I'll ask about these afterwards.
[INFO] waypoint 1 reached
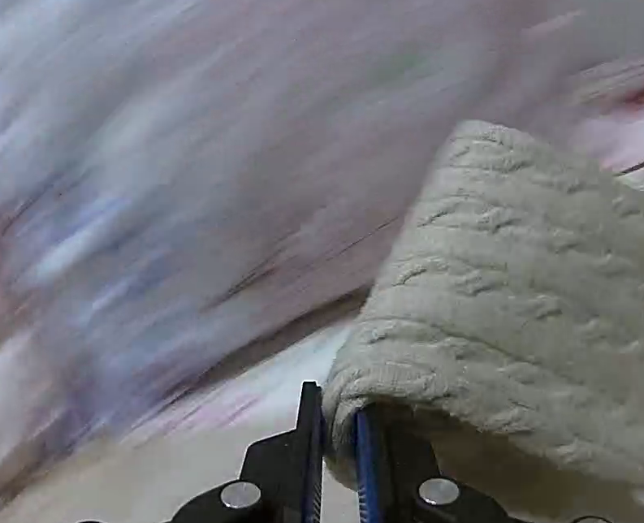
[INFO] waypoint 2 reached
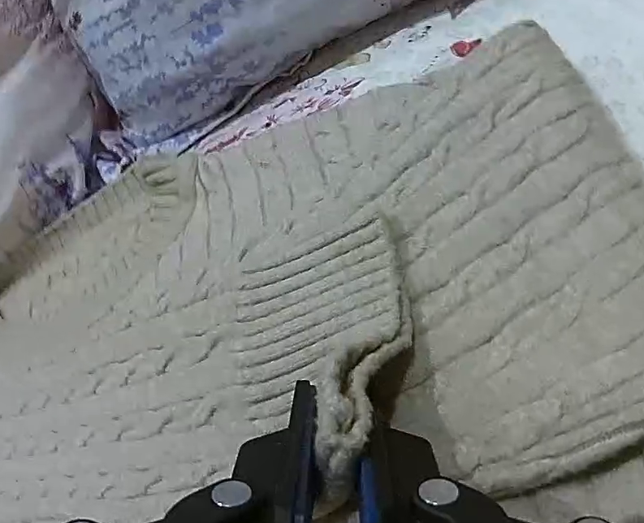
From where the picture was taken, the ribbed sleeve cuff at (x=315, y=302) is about 13.7 centimetres away.
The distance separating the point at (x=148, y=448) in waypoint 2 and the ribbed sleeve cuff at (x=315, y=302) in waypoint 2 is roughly 6.9 centimetres.
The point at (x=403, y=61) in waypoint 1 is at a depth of 23.0 centimetres.
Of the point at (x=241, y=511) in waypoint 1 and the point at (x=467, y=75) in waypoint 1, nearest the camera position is the point at (x=241, y=511) in waypoint 1.
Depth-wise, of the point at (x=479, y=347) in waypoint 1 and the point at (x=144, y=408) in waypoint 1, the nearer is the point at (x=479, y=347) in waypoint 1.
